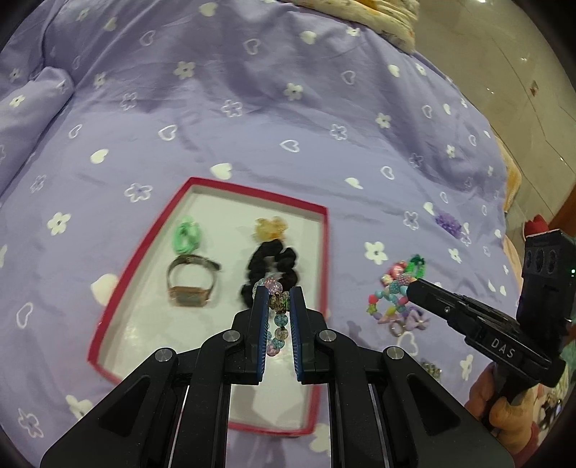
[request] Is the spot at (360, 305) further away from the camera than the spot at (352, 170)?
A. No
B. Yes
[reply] A. No
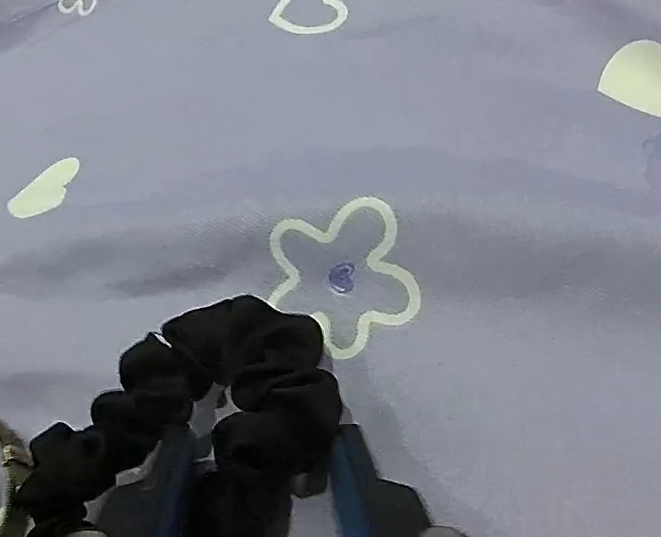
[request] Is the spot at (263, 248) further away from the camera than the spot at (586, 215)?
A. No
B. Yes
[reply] B. Yes
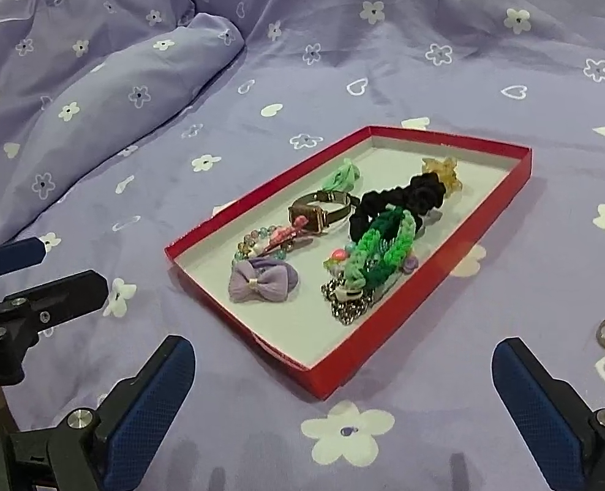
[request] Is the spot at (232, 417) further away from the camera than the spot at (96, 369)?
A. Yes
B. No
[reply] B. No
